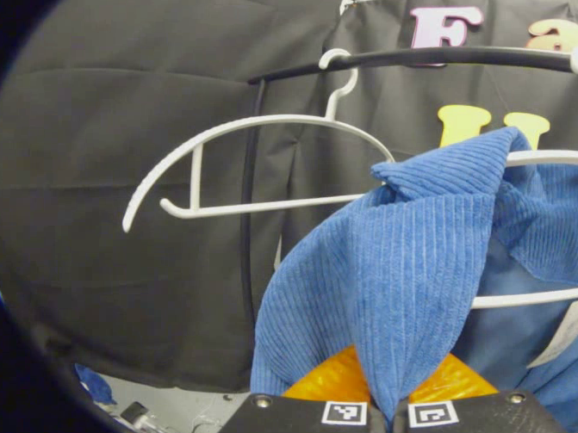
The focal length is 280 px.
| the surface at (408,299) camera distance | 0.082 meters. |
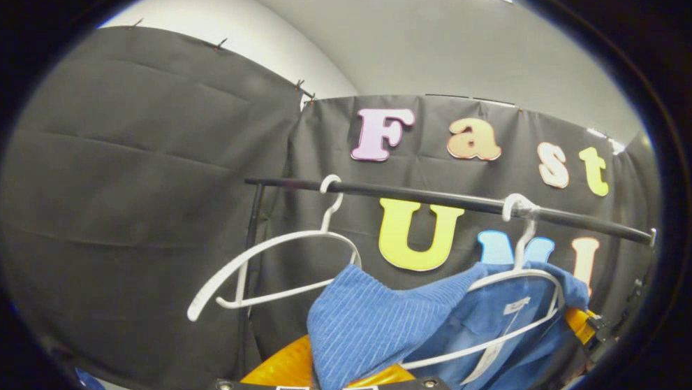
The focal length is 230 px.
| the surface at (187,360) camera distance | 0.501 meters. |
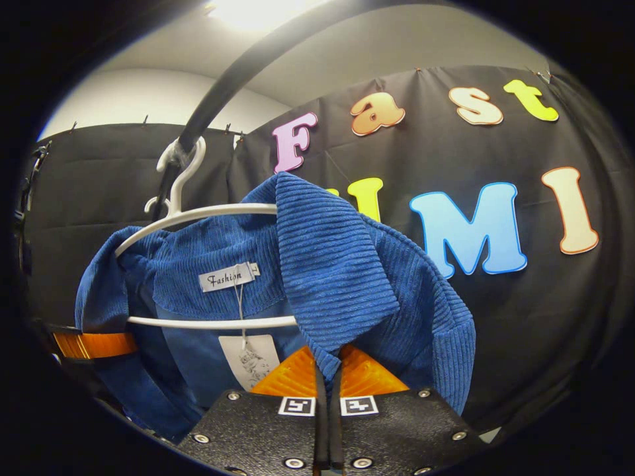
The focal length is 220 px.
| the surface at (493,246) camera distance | 0.473 meters. |
